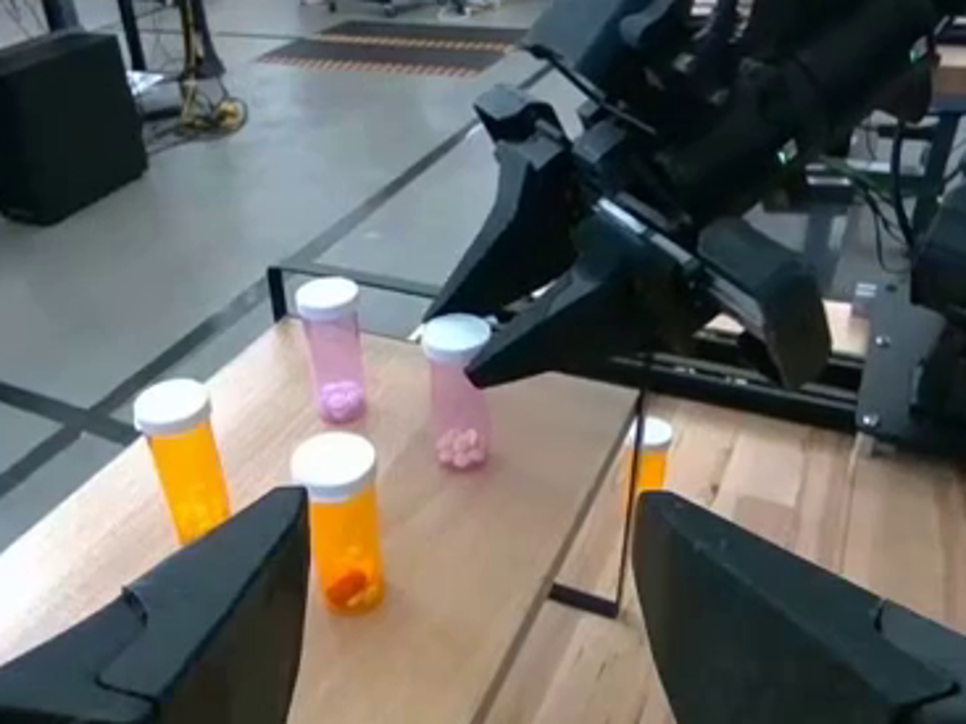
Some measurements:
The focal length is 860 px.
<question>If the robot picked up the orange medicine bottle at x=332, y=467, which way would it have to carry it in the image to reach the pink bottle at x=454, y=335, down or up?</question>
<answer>up</answer>
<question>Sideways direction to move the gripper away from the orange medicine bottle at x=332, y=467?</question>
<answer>right</answer>
